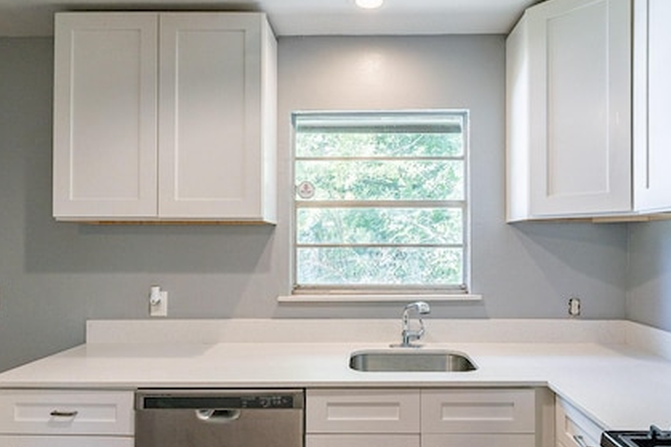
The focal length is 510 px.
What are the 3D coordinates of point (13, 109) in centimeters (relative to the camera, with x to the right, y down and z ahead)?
(-156, -55, 261)

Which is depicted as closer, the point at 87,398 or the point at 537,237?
the point at 87,398

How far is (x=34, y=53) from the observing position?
8.57 feet

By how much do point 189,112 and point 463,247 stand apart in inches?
55.4

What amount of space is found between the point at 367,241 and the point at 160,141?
1.05 metres

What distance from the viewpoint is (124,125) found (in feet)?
7.28

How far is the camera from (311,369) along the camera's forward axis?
194 centimetres

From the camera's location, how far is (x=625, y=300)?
2329 mm

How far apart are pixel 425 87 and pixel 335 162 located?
1.88 ft

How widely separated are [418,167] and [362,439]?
4.39ft

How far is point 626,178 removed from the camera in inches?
69.6

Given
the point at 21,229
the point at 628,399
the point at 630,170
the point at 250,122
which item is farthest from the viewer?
the point at 21,229

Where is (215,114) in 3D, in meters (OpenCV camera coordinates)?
(-0.50, -0.46, 2.20)

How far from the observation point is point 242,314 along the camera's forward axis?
2.47 meters

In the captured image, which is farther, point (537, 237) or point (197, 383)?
point (537, 237)

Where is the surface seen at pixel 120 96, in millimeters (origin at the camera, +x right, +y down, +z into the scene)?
(-895, -529, 2223)

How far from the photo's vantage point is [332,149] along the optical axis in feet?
8.47

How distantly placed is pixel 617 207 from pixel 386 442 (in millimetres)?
1185

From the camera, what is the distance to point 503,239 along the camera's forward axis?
2.41 meters

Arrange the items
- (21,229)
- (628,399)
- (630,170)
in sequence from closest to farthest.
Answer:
(628,399) → (630,170) → (21,229)

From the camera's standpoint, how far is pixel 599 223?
235cm

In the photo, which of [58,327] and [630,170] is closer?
[630,170]

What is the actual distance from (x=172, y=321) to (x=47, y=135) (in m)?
1.09
